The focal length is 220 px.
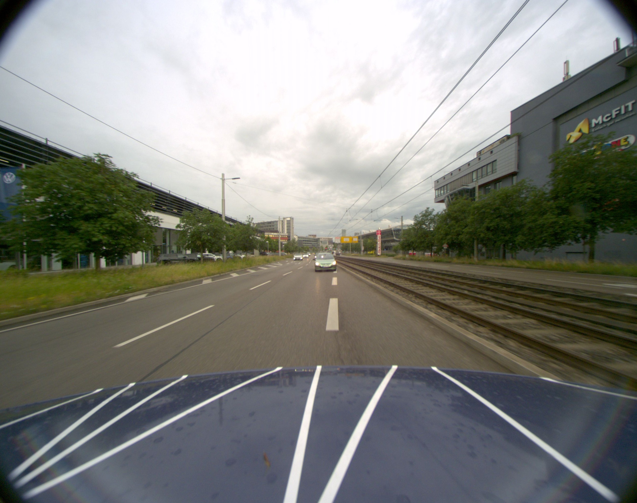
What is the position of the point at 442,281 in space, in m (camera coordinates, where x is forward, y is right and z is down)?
(11.63, 6.38, 1.43)

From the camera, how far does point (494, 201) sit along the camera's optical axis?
85.7 feet

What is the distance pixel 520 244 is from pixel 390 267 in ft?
54.6

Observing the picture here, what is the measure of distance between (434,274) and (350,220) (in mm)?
15683

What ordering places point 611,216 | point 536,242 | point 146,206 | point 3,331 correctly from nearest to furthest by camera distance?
point 3,331 → point 146,206 → point 611,216 → point 536,242

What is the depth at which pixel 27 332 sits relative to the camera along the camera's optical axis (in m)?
5.31

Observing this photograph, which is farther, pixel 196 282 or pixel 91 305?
pixel 196 282

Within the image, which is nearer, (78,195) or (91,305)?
(91,305)

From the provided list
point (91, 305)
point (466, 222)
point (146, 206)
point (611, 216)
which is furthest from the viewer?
point (466, 222)

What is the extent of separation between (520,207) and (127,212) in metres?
35.2

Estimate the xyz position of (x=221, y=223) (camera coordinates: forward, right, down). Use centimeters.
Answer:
(2211, -971, -300)

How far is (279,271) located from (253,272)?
2379mm

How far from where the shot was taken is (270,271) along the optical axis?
21.3 m

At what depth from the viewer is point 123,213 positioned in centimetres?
1246

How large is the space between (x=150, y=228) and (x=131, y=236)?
1396 millimetres

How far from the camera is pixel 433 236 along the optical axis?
4053 cm

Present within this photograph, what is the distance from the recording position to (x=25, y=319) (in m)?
5.95

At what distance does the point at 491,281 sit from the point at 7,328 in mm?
17208

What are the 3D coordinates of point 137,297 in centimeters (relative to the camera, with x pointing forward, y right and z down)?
(938, -763, 183)

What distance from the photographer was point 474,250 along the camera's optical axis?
32574 millimetres

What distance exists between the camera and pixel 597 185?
16993 mm

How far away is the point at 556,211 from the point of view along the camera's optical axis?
60.7ft

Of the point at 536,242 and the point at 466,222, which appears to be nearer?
the point at 536,242
